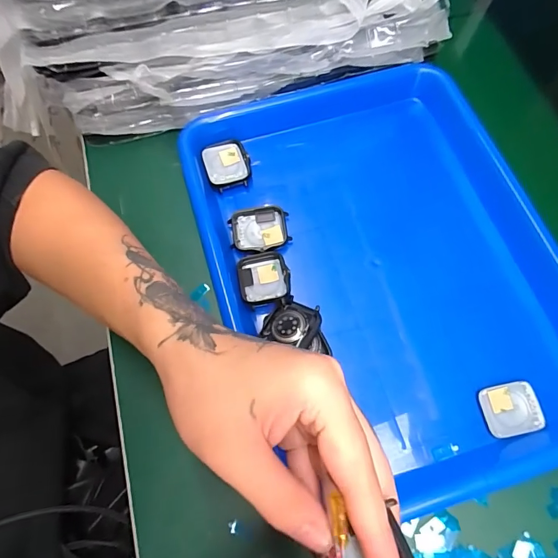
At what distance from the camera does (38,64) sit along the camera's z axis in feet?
1.009

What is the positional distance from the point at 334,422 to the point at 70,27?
336 mm

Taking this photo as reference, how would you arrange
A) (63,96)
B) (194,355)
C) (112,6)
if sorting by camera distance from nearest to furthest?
(194,355), (112,6), (63,96)

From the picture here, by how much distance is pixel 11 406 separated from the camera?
0.314m

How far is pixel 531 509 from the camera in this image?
26.2 cm

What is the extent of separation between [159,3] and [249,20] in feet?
0.225

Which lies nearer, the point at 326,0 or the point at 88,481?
the point at 326,0

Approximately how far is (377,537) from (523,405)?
17.8cm

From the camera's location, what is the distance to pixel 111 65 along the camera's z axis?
12.41 inches

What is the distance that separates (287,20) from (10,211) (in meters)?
0.253

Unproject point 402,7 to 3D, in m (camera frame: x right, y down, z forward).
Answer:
(0.098, -0.216, 0.319)

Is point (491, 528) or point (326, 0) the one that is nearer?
point (491, 528)

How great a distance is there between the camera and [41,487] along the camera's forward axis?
12.78 inches

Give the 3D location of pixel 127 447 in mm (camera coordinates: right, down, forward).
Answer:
(-103, 115, 274)

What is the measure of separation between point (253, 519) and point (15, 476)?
19.2cm

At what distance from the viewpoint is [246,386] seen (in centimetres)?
17.6

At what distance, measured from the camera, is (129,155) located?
1.262 ft

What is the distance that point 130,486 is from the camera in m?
0.270

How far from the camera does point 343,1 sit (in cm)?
31.1

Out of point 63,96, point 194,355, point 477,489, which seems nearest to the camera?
point 194,355

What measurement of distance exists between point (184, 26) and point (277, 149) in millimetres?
141

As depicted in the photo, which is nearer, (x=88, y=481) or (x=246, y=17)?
(x=246, y=17)

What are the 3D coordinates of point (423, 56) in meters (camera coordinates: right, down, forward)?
(0.133, -0.205, 0.370)
